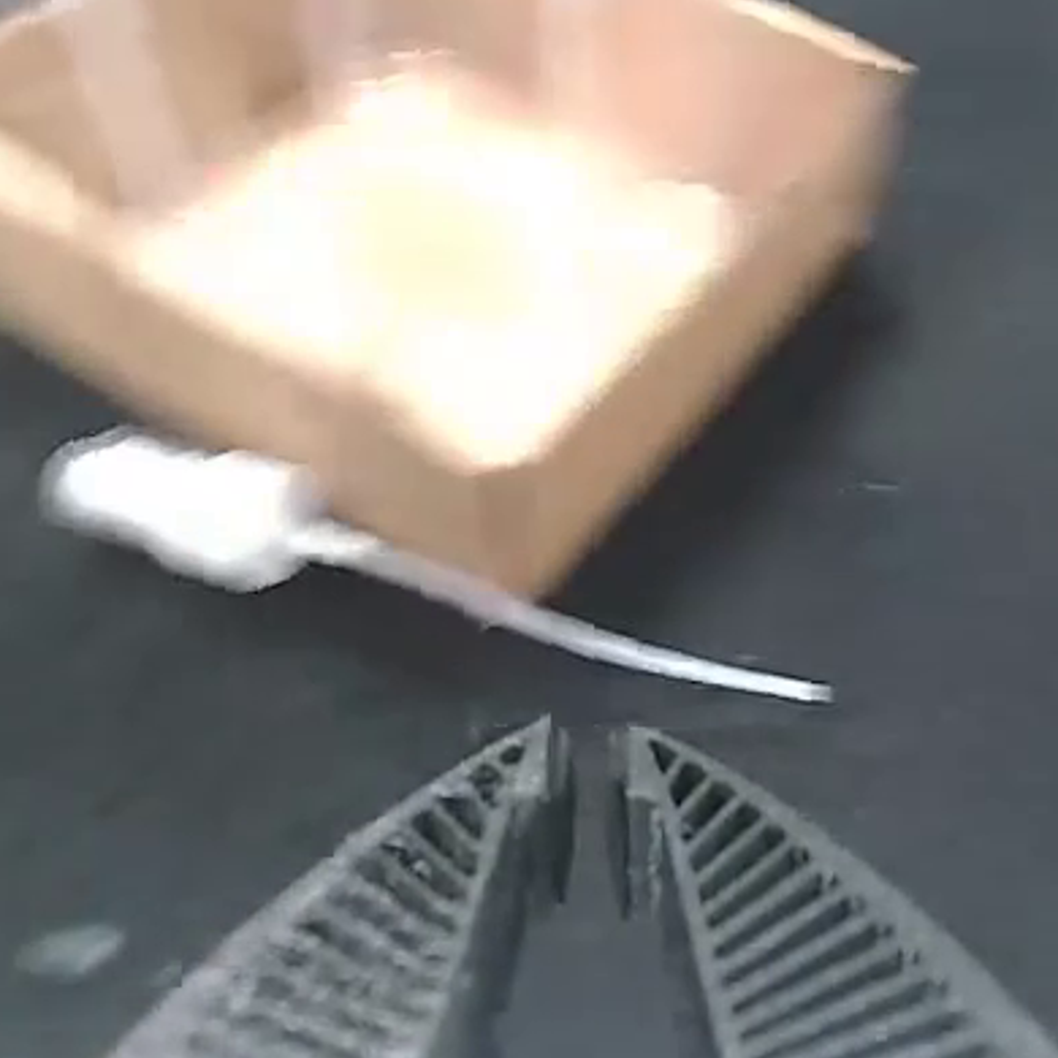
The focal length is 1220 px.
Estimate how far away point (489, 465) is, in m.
0.213
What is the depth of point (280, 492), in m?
0.249
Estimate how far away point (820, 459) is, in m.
0.265
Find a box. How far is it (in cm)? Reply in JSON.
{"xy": [465, 259], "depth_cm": 29.7}
